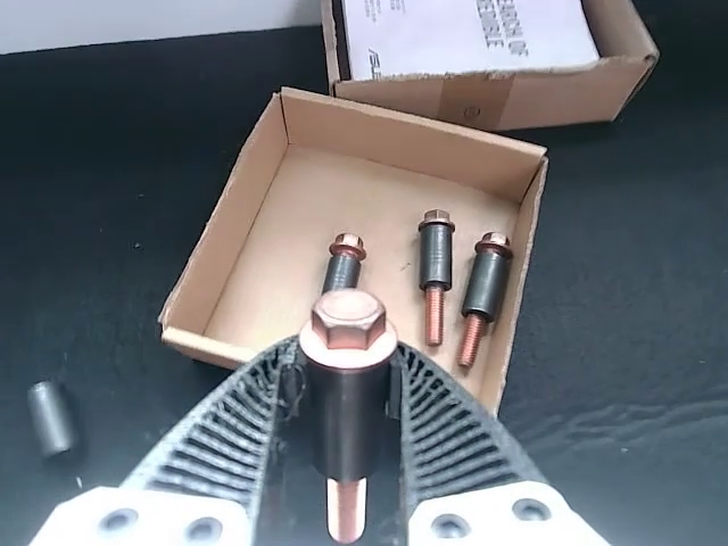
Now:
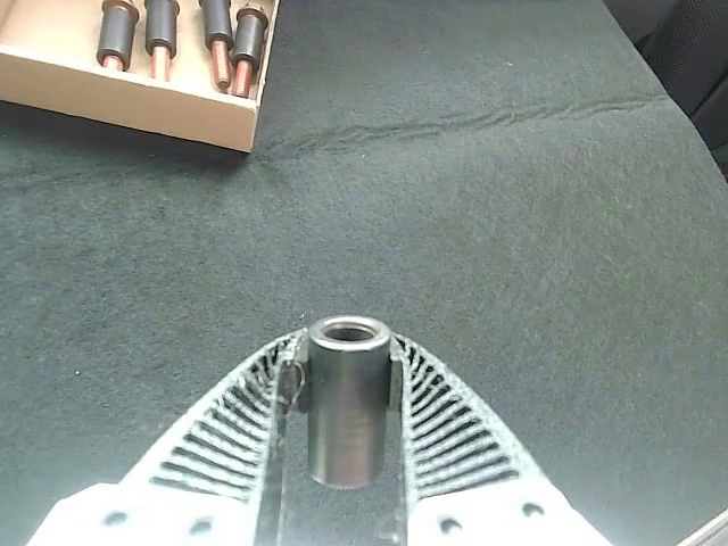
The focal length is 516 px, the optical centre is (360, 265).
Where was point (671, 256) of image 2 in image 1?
out of view
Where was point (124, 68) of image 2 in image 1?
hidden
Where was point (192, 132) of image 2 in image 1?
hidden
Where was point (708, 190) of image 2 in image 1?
out of view
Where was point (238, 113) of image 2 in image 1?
hidden
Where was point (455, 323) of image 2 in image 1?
out of view
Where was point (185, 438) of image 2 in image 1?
on the gripper
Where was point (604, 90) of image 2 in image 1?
out of view
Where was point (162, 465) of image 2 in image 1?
on the gripper
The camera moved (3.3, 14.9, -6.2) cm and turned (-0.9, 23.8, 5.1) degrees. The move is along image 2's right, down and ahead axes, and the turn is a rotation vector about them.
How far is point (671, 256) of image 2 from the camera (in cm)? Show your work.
In image 1: out of view, so can't triangulate
Depth by eye ≈ 41.2 cm
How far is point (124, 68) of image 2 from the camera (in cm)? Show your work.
In image 1: hidden, so can't triangulate
Depth by eye ≈ 31.6 cm
